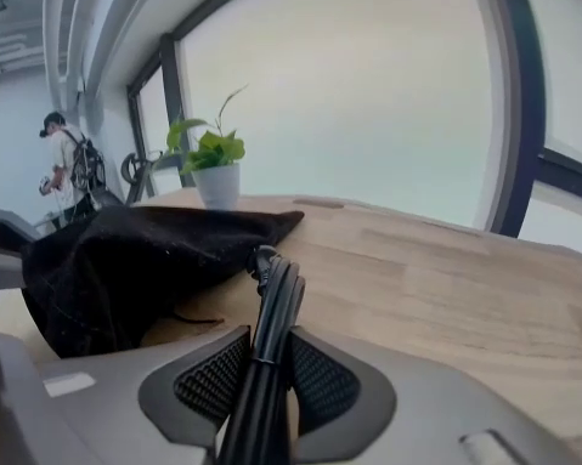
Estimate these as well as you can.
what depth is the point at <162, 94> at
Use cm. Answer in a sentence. In this image, the depth of the point at <162, 94> is roughly 102.9 cm.
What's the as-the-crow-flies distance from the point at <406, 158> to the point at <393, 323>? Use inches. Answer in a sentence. distance from the point at <406, 158> to the point at <393, 323> is roughly 25.3 in
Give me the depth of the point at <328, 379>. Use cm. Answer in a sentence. The camera is separated from the point at <328, 379> by 6.7 cm.
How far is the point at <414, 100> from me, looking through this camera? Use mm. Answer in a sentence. The distance between the lens and the point at <414, 100> is 473 mm.
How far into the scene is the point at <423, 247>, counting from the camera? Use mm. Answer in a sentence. Relative to the camera, the point at <423, 247> sits at a depth of 220 mm.
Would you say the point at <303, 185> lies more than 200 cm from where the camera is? No.
